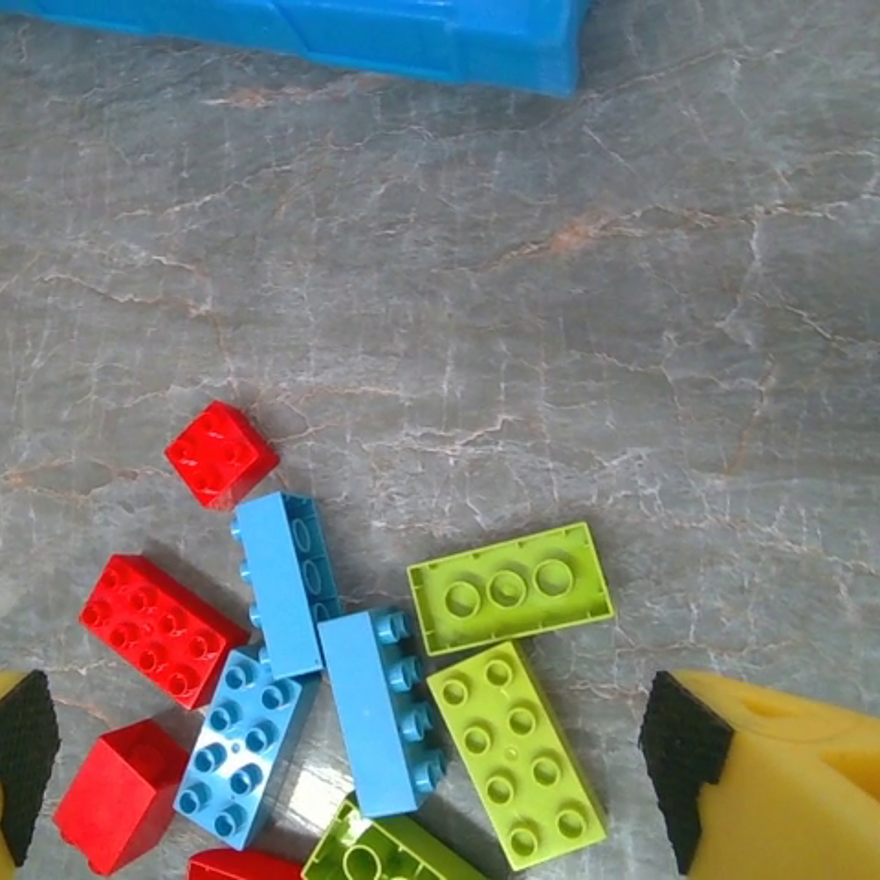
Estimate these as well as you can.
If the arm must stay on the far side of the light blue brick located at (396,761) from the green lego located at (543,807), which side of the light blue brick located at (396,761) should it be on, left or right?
left
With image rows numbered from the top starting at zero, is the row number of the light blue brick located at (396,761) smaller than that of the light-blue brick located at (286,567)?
no
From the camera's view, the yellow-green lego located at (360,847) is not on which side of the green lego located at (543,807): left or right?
right
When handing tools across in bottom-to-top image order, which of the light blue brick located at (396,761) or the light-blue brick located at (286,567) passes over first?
the light blue brick
